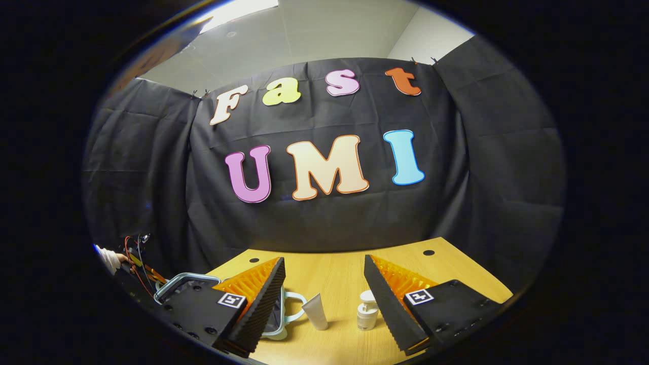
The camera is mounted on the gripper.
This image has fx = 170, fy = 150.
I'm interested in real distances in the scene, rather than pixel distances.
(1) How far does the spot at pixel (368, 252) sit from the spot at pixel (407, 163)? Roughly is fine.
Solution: 55 centimetres or so.
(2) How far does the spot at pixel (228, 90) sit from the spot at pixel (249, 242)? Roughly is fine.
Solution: 132 centimetres or so.
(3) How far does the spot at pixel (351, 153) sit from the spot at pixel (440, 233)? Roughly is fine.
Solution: 75 centimetres or so.
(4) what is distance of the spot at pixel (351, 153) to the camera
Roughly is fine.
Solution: The camera is 78 centimetres from the spot at pixel (351, 153).
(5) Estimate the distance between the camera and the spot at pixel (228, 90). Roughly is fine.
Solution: Looks like 93 centimetres.
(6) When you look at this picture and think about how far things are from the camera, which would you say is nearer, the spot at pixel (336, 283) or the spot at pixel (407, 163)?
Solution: It's the spot at pixel (336, 283).
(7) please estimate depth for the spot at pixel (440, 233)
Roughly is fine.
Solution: 75 centimetres from the camera.
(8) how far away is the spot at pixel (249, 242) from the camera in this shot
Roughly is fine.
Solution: Estimated at 88 centimetres.
